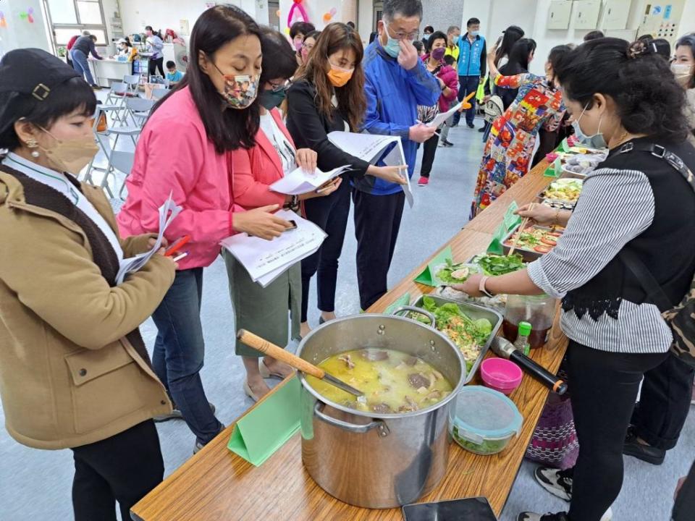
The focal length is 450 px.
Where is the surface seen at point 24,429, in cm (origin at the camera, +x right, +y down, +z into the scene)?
(-67, 35, 93)

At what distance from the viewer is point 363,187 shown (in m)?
2.23

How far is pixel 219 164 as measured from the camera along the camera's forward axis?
4.35 feet

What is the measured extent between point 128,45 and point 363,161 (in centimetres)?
1279

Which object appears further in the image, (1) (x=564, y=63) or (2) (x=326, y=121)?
(2) (x=326, y=121)

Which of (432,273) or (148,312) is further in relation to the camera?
(432,273)

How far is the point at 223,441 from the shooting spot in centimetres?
96

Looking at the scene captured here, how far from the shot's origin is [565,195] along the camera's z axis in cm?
243

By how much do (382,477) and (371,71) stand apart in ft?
6.06

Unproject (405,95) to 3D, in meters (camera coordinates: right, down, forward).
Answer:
(0.28, -0.81, 2.22)

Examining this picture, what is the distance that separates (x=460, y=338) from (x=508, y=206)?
139 cm

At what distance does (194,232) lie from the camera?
1274mm

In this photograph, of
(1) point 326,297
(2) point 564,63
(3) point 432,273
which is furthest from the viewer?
(1) point 326,297

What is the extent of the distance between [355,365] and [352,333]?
7 cm

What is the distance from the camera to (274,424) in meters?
0.94

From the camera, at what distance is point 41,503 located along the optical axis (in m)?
1.53

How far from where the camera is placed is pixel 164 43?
40.0 ft

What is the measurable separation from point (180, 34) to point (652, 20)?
12803mm

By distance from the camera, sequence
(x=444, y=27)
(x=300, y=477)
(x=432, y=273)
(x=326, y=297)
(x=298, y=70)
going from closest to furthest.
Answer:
(x=300, y=477) < (x=432, y=273) < (x=298, y=70) < (x=326, y=297) < (x=444, y=27)

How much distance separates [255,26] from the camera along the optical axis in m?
1.34

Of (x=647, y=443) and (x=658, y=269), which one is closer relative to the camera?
(x=658, y=269)

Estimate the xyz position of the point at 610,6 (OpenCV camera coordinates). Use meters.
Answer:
(4.26, -4.12, 7.31)

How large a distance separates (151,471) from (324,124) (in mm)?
1498
